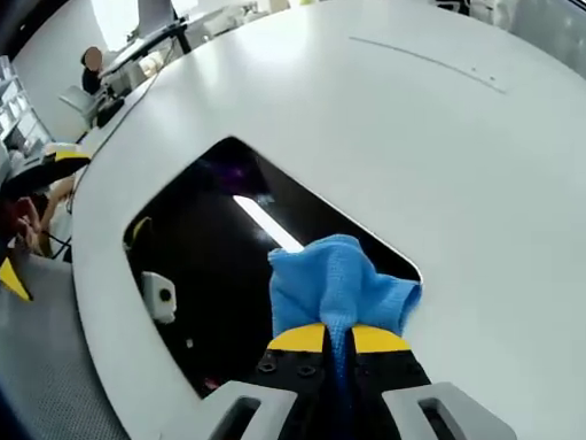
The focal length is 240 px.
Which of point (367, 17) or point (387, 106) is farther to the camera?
point (367, 17)

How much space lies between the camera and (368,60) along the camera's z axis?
286 mm

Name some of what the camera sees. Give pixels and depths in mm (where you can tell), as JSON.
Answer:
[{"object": "table", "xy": [497, 166], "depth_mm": 157}, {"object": "mirror", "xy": [233, 257]}, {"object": "cleaning cloth", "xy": [338, 286], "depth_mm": 111}]

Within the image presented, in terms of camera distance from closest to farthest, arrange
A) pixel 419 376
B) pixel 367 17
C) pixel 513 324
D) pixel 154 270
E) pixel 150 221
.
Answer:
pixel 419 376
pixel 513 324
pixel 154 270
pixel 150 221
pixel 367 17

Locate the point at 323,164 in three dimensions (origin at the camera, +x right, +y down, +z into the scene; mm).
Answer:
(25, -45, 194)

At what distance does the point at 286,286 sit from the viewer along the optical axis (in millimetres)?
127

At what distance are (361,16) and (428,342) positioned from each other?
69.6 cm

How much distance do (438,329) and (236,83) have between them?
1.246ft

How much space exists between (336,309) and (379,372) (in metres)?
0.042

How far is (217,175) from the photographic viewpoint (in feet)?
0.693

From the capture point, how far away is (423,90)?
22.8 cm

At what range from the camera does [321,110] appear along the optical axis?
23.5cm

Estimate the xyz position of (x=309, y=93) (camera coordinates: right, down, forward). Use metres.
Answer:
(0.015, -0.148, 0.259)

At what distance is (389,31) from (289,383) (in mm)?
560

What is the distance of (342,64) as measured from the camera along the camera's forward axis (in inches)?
11.34

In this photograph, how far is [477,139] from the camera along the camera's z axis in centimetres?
17.5

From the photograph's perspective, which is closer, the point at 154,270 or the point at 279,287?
the point at 279,287

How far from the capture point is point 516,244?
0.121 metres
